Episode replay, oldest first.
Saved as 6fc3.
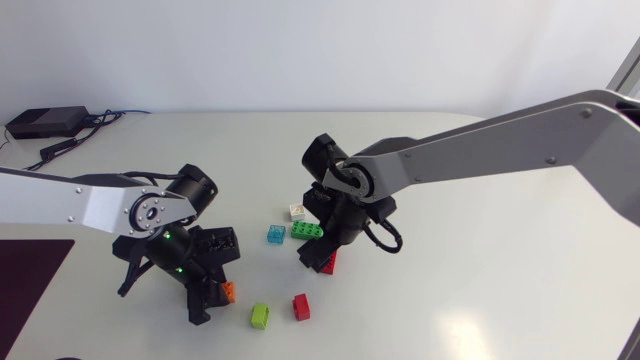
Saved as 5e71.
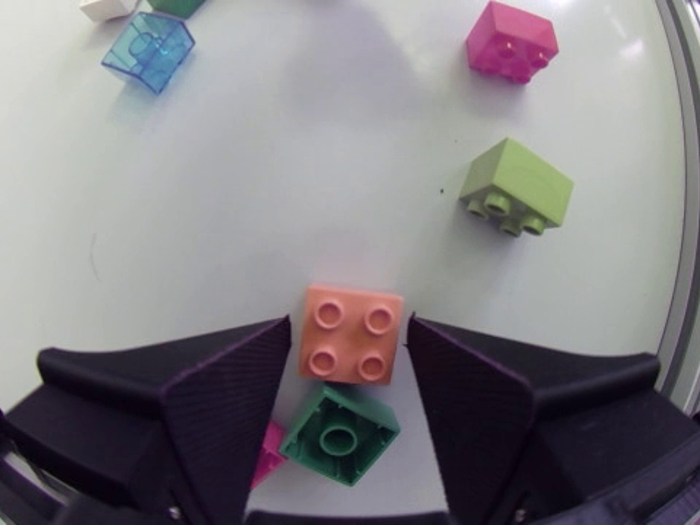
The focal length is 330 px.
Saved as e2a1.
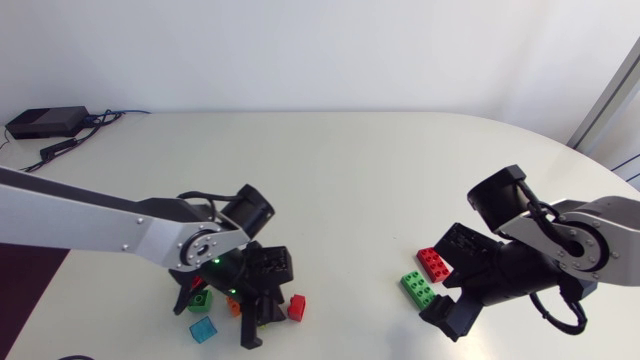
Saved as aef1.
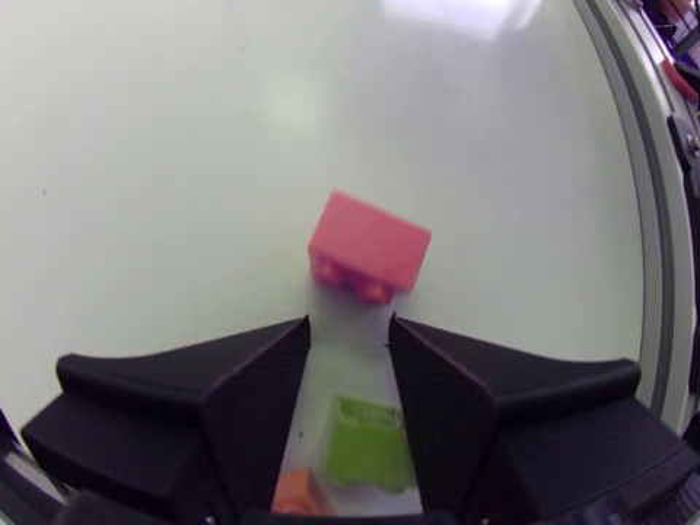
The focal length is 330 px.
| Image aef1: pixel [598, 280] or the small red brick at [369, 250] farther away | pixel [598, 280] |
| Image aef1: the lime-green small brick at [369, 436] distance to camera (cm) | 8.2 |
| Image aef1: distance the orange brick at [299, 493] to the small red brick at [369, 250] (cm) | 8.7 |
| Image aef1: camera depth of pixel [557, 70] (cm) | 15.4 |
